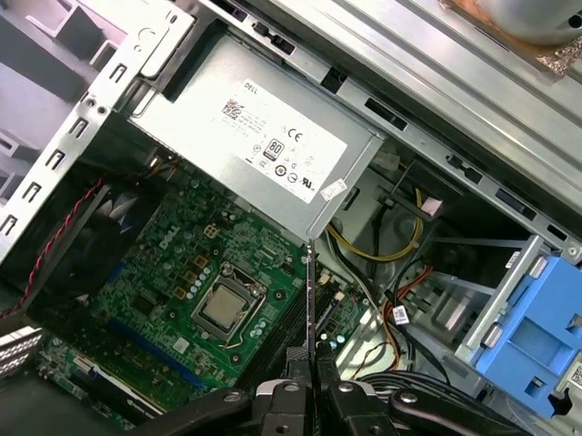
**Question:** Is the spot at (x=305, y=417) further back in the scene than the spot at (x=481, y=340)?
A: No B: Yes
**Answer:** A

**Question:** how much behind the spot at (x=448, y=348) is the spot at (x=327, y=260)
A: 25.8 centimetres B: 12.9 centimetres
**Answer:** B

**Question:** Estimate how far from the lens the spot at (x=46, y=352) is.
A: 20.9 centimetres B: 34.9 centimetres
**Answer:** B

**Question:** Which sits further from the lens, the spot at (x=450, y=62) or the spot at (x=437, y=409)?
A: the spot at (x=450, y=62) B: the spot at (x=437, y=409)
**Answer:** A

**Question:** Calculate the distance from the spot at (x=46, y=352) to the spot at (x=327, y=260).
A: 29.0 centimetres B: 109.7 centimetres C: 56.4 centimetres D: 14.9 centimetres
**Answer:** A

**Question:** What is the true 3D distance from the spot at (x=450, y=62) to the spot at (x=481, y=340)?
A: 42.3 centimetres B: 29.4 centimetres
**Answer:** B

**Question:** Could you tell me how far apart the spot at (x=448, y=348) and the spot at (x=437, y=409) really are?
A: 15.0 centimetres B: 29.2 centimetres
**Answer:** A

